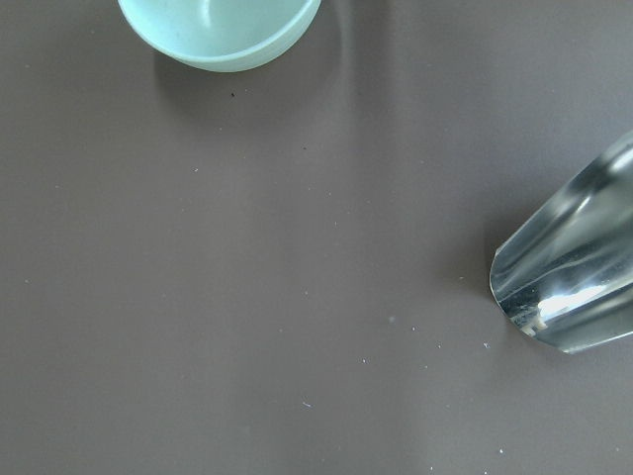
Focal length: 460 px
Which is nearer to us in this shot, the metal scoop at x=574, y=286 or the spot at pixel x=420, y=42?
Answer:
metal scoop at x=574, y=286
What depth does the camera see the spot at pixel x=287, y=432 at? Answer in centimeters.
Answer:
29.9
Estimate how far from the lens the spot at pixel x=393, y=361 is. Answer in centimeters.
Answer:
29.1
please estimate depth for the spot at pixel x=547, y=339
Answer in centimeters.
Answer:
26.9
is the spot at pixel x=169, y=186 further away than 16 centimeters from cam
Reply YES or NO.
Answer:
YES.
